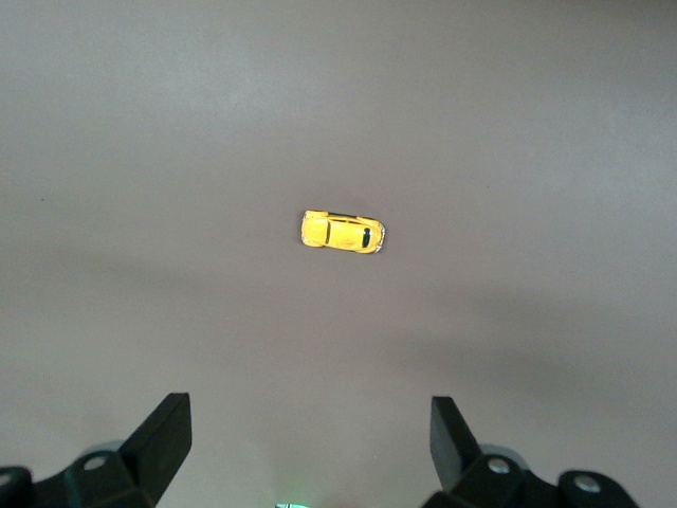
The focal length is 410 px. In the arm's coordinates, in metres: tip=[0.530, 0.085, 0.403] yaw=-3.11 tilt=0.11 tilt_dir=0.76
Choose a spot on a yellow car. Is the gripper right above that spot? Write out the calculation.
Yellow car: at (353, 233)
Where the gripper would land: (352, 248)
Offset right in the image ≈ 0.002 m
Offset up in the image ≈ 0.020 m
Image right, in the arm's axes = (cos(yaw), sin(yaw)) = (cos(-3.11), sin(-3.11)) = (-1.000, -0.032)
Image up, in the arm's axes = (-sin(yaw), cos(yaw)) = (0.032, -1.000)
Move = offset right × image right + offset up × image up = 0.002 × (-1.000, -0.032) + 0.020 × (0.032, -1.000) = (-0.001, -0.020) m
Target = tip + move = (0.530, 0.085) + (-0.001, -0.020) = (0.529, 0.065) m
Distance to move = √((-0.001)² + (-0.020)²) = 0.02002 m
Lined up (within 0.02 m)? 0.02002 ≥ 0.02, so no
